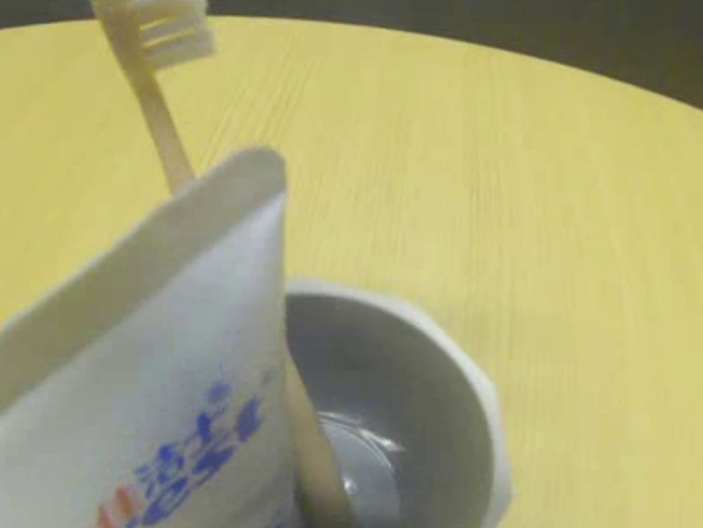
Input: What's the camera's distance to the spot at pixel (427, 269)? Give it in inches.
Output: The camera is 9.8 inches from the spot at pixel (427, 269).
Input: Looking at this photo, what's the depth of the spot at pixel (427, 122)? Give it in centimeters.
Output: 32.1 centimeters from the camera.
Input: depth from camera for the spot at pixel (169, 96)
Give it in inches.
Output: I'd estimate 12.8 inches.
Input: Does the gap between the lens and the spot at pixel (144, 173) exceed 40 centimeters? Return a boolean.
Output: false
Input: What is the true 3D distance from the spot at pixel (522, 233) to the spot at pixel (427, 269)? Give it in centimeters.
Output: I'd say 5.9 centimeters.
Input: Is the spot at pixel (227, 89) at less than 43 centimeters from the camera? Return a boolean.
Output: true
